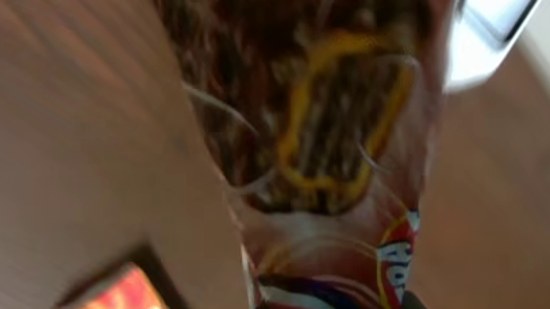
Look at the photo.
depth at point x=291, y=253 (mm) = 78
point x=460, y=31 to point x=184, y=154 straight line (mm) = 236
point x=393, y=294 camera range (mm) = 77
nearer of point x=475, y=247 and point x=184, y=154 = point x=184, y=154
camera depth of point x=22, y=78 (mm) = 271
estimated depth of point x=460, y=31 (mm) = 341
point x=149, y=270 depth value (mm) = 298
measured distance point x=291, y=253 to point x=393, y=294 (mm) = 20
